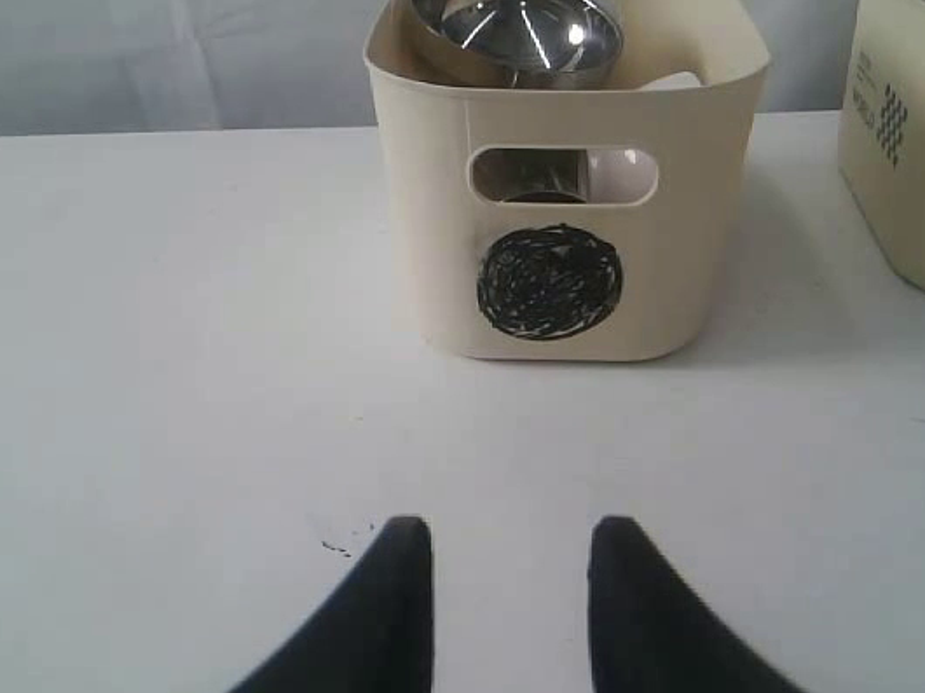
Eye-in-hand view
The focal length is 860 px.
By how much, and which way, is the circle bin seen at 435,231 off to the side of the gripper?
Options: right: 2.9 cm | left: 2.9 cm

left: 2.9 cm

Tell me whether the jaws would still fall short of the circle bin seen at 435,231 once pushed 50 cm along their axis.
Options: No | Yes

No

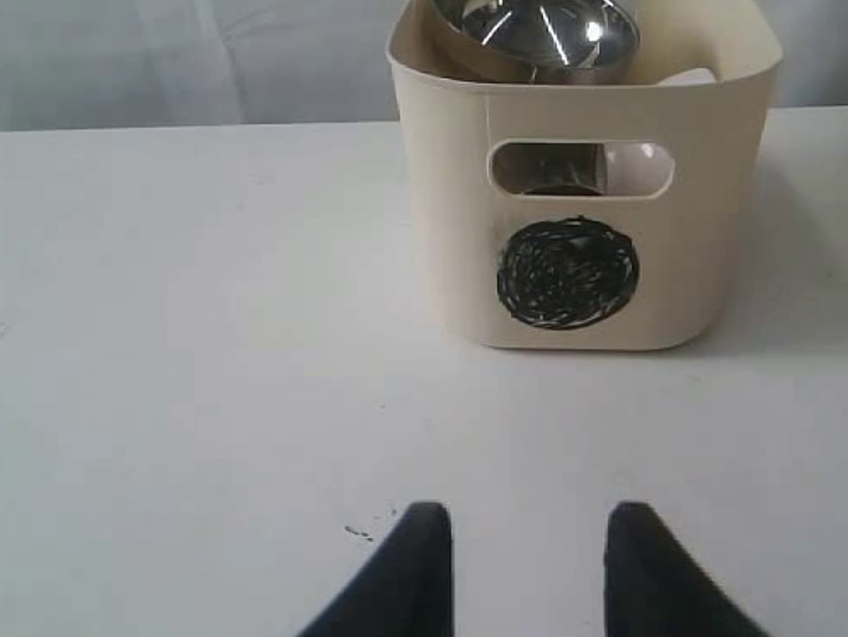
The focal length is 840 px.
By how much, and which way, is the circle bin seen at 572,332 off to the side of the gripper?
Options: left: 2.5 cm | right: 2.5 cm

right: 2.5 cm

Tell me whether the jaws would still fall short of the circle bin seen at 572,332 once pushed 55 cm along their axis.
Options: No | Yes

No

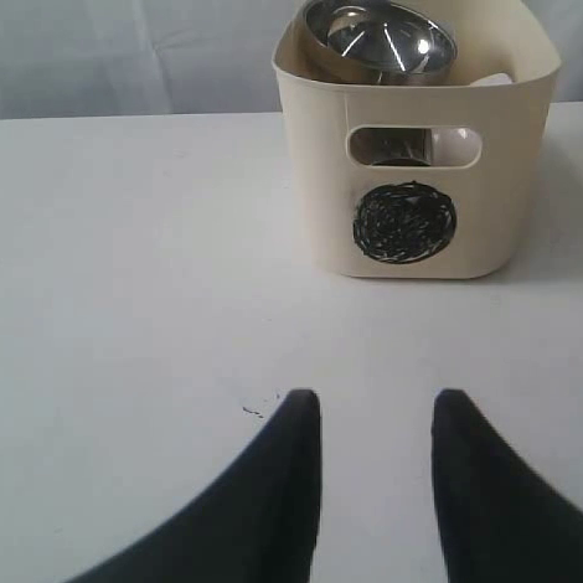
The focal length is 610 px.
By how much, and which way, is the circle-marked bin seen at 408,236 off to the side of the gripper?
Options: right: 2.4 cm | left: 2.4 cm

right: 2.4 cm

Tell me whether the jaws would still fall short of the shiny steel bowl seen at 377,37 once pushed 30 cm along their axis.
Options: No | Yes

Yes

